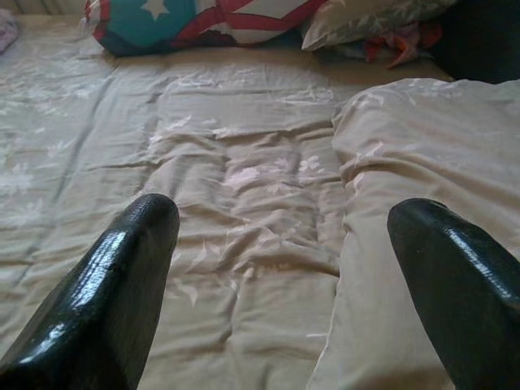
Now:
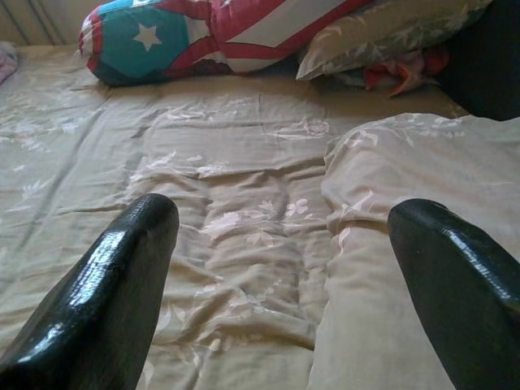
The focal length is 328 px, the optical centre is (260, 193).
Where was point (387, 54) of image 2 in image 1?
[386, 27]
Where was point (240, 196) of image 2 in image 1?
[256, 153]
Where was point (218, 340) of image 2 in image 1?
[251, 269]
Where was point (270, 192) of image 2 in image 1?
[284, 151]
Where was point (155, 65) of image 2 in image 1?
[162, 35]
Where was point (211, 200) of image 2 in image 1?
[229, 157]
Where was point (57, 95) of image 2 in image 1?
[63, 63]
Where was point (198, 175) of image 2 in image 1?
[215, 136]
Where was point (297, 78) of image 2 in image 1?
[303, 48]
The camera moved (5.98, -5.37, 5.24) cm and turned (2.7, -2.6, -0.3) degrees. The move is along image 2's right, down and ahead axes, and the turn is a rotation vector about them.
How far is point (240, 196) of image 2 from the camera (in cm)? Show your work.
In image 1: (256, 153)
Lens distortion: small
Without the rotation = (256, 153) rotated by (-2.7, 2.6, 0.3) degrees = (271, 169)
Parallax in x = 271 - 240 = 31 px
Pixels from centre = 271 - 260 = 11 px
Depth = (focal length * move right - pixels from centre * move ahead) / parallax = (328 * 5.98 - 11 * 5.24) / 31 = (1961.44 - 57.64) / 31 = 1903.8 / 31 = 61.4 cm
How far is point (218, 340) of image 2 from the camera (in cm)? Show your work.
In image 1: (251, 269)
Lens distortion: small
Without the rotation = (251, 269) rotated by (-2.7, 2.6, 0.3) degrees = (265, 285)
Parallax in y = 285 - 340 = -55 px
Pixels from centre = 285 - 193 = 92 px
Depth = (focal length * move down - pixels from centre * move ahead) / parallax = (328 * (-5.37) - 92 * 5.24) / (-55) = (-1761.36 - 482.08) / (-55) = -2243.44 / (-55) = 40.8 cm
